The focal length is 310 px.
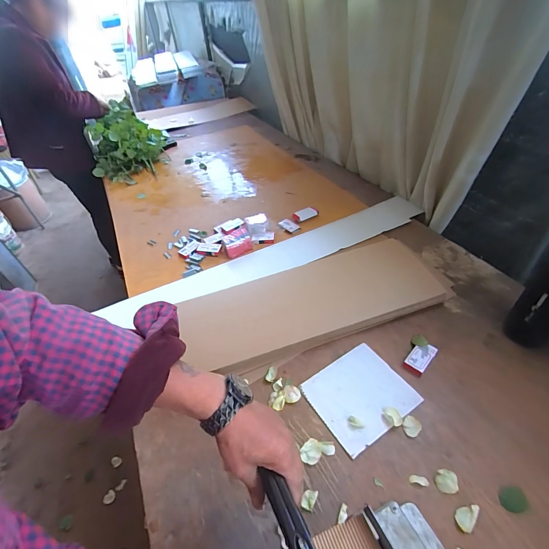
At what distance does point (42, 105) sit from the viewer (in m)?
1.262

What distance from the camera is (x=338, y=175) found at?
1.234m

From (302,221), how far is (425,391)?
1.979 feet

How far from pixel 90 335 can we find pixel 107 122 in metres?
1.334

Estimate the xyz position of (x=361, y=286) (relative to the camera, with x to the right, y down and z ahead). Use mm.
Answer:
(201, 29, 727)

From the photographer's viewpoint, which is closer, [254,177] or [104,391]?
[104,391]

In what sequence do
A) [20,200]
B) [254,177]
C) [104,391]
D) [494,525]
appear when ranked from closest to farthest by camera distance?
1. [104,391]
2. [494,525]
3. [254,177]
4. [20,200]

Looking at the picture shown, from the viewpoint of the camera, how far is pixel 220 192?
47.17 inches

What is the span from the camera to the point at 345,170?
125.6 centimetres

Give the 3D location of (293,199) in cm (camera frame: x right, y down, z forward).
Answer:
(6.6, -26.7, 111.9)

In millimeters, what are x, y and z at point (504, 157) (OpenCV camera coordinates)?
(547, -280, 747)

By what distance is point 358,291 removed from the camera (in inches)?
28.23

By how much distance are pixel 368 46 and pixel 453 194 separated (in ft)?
1.732

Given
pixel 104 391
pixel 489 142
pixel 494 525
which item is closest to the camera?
pixel 104 391

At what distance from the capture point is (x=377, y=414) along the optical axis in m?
0.558

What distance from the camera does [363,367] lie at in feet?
2.059

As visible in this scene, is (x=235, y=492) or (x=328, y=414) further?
(x=328, y=414)

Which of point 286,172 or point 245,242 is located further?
point 286,172

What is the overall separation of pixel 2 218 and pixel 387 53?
2215 mm

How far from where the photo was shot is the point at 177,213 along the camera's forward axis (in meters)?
1.095

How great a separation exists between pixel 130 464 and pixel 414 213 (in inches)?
53.76

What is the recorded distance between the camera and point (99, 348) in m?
0.321

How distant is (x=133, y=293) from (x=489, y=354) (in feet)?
2.775
